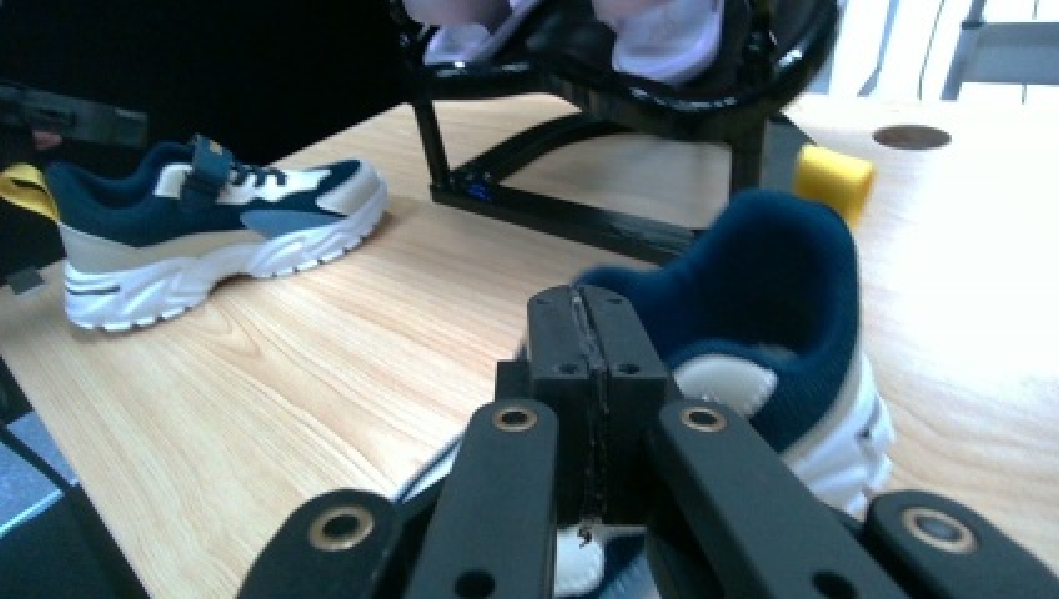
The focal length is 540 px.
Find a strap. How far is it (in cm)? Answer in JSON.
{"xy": [211, 160], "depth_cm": 34.1}
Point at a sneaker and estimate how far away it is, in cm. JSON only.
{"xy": [208, 218], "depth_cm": 34.9}
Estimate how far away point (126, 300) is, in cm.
34.7
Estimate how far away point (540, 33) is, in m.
0.35
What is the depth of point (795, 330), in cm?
16.4
